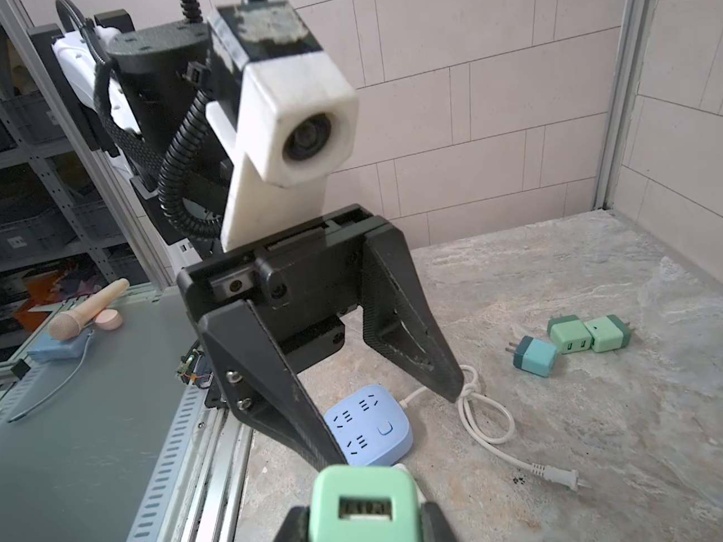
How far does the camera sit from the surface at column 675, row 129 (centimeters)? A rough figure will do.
64 cm

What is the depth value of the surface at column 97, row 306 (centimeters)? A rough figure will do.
81 cm

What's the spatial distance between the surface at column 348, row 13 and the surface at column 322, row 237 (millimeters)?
630 mm

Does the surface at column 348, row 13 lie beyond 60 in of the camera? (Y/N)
N

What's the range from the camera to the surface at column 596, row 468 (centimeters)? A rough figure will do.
40 cm

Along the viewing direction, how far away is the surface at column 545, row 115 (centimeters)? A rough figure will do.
78 cm

